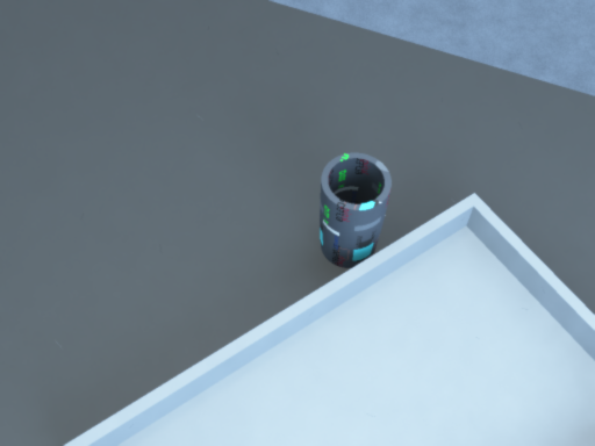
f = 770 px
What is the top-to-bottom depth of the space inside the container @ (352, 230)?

5.7 centimeters.

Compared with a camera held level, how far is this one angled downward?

57°.

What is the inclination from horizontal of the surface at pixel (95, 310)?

0°.

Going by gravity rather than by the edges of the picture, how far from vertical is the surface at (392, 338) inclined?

90°.

